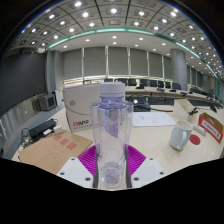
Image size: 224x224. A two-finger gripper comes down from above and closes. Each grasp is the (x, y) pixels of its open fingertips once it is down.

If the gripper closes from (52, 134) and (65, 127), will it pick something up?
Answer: Yes

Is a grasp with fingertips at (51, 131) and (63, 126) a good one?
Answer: No

